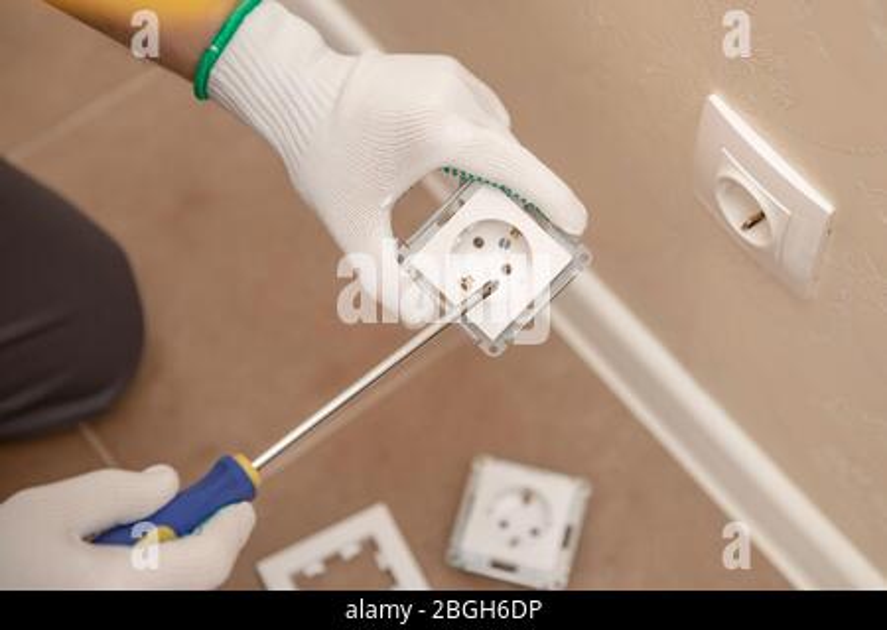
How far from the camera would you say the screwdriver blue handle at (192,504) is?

~1.024 metres.

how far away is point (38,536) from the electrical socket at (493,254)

~0.262 metres.

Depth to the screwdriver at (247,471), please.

~1.017 metres.

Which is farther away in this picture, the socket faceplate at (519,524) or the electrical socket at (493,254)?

The socket faceplate.

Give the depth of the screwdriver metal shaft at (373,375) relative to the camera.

~1.011 metres.

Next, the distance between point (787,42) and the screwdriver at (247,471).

~0.337 metres.

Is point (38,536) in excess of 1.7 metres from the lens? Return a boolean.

False

